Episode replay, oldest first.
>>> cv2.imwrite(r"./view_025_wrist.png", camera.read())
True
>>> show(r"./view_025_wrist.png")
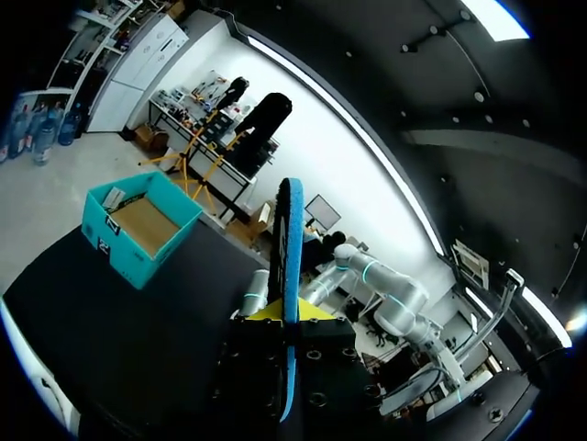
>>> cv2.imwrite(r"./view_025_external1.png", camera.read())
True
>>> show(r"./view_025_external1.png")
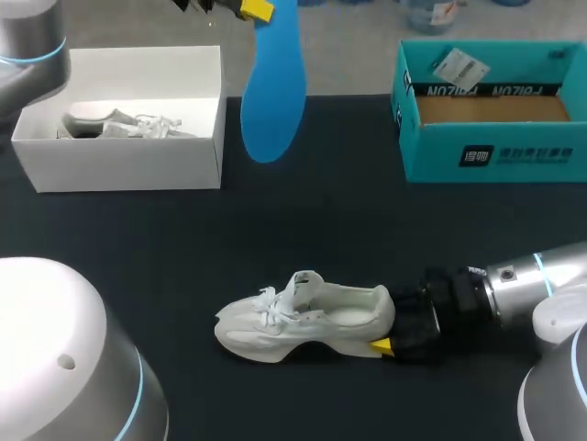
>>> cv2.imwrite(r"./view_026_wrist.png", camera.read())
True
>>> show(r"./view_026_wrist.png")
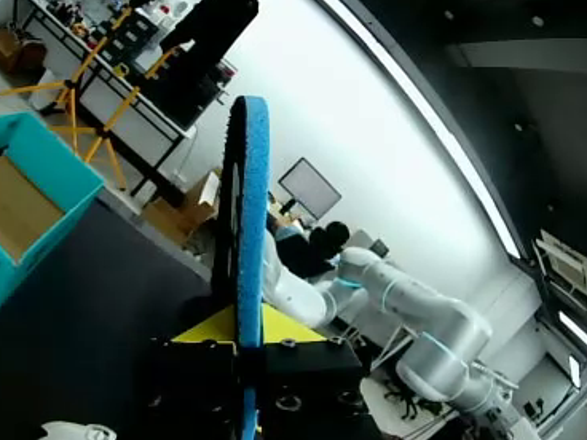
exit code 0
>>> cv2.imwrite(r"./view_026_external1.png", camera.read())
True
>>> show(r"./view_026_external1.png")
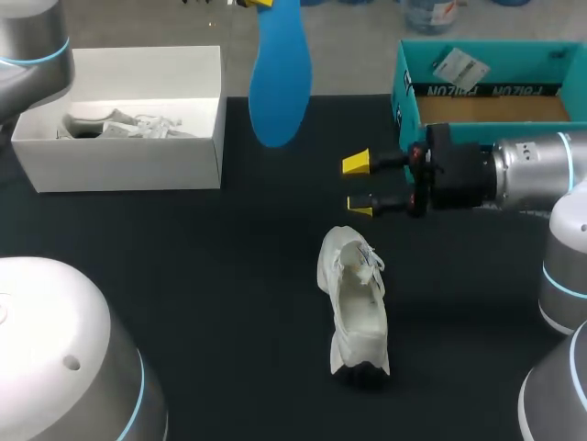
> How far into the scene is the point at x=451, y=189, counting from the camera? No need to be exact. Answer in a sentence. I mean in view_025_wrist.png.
The camera sees the point at x=451, y=189 at a depth of 2.9 m.
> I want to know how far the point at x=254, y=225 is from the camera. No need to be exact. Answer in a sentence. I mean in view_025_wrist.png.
From the lens, the point at x=254, y=225 is about 2.7 m away.
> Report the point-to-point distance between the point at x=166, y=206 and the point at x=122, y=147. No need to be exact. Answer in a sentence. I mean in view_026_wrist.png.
A string stretched from the point at x=166, y=206 to the point at x=122, y=147 would measure 1.0 m.
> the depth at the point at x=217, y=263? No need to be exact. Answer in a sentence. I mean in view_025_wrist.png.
From the lens, the point at x=217, y=263 is about 0.8 m away.
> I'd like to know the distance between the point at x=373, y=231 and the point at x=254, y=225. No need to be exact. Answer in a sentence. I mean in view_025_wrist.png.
The direct distance between the point at x=373, y=231 and the point at x=254, y=225 works out to 2.4 m.
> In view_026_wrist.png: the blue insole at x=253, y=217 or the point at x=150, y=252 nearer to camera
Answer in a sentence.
Comparing the blue insole at x=253, y=217 with the point at x=150, y=252, the nearer to the camera is the blue insole at x=253, y=217.
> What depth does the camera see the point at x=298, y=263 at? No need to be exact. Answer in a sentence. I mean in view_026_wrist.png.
By my estimate, the point at x=298, y=263 is 2.6 m from the camera.
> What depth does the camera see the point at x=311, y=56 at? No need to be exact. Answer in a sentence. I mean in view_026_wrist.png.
Looking through the camera, the point at x=311, y=56 is about 3.0 m away.
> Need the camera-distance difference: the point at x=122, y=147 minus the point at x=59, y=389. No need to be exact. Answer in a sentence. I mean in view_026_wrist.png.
The range offset of the point at x=122, y=147 beyond the point at x=59, y=389 is 2.6 m.
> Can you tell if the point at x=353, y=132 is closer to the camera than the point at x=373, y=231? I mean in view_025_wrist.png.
Yes.
